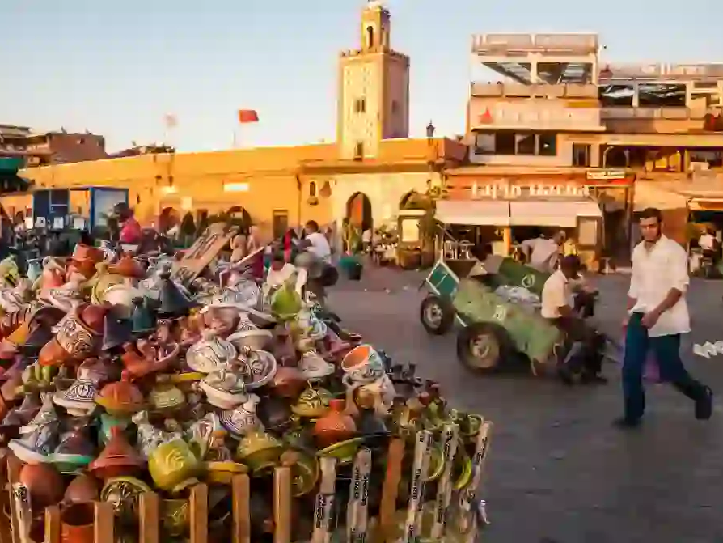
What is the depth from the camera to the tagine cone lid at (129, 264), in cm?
410.2
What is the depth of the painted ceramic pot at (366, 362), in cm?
341.6
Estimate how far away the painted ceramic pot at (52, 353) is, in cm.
340.6
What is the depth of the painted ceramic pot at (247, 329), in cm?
332.2
